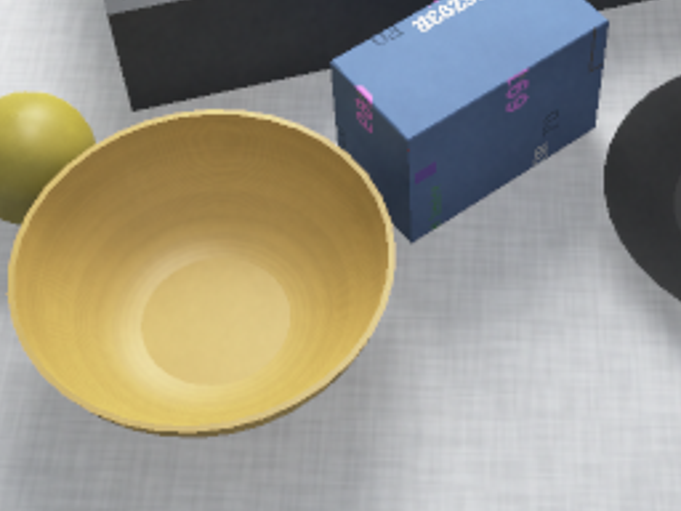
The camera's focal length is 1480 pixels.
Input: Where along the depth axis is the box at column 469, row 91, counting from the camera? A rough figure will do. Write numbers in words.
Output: sixty-nine centimetres
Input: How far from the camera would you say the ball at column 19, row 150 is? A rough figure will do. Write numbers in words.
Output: seventy-one centimetres
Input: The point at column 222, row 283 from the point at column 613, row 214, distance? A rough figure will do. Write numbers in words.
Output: nineteen centimetres
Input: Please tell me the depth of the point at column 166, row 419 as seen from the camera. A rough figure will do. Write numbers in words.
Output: sixty-seven centimetres
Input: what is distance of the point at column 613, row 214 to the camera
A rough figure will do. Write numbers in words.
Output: seventy-two centimetres
